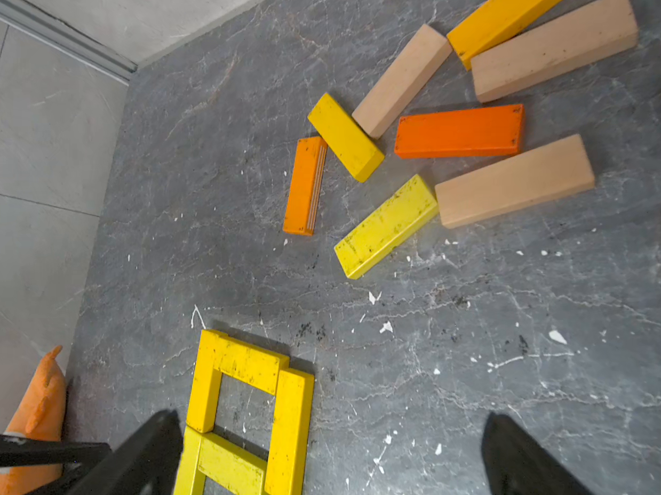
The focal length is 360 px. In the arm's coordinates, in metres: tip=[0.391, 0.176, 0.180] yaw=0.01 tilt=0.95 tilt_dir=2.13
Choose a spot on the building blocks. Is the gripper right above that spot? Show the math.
Building blocks: pixel (459, 129)
Where the gripper would land: (493, 381)
Error right in the image ~ -0.001 m
Error up in the image ~ 0.159 m
Image right, in the arm's axes = (cos(yaw), sin(yaw)) = (cos(0.01), sin(0.01)) = (1.000, 0.010)
Image up, in the arm's axes = (-sin(yaw), cos(yaw)) = (-0.010, 1.000)
Move = error right * image right + error up * image up = -0.001 * (1.000, 0.010) + 0.159 * (-0.010, 1.000) = (-0.003, 0.159) m
New position = tip + move = (0.391, 0.176) + (-0.003, 0.159) = (0.388, 0.335) m
Distance to move = sqrt((-0.003)**2 + 0.159**2) = 0.159 m
Lined up (within 0.02 m)? 0.159 >= 0.02, so no
